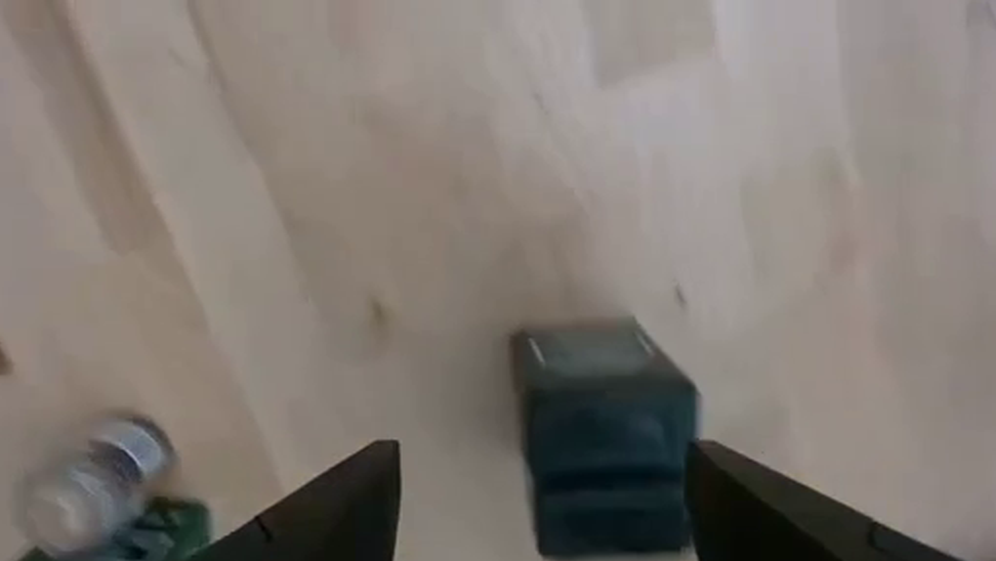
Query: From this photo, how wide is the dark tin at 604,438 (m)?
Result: 0.056 m
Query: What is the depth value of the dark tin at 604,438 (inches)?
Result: 8.1 in
